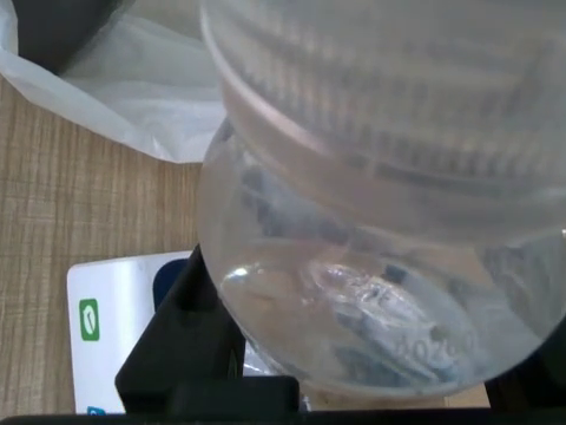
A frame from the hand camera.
Is it the spot at 0,133 or the spot at 193,85 that's farther from the camera?
The spot at 193,85

Please give distance of the spot at 0,302 from the spot at 0,133. No need to be exact.
3 in

How far away from the viewer does the spot at 51,252 sit? No need to be exact.
7 in

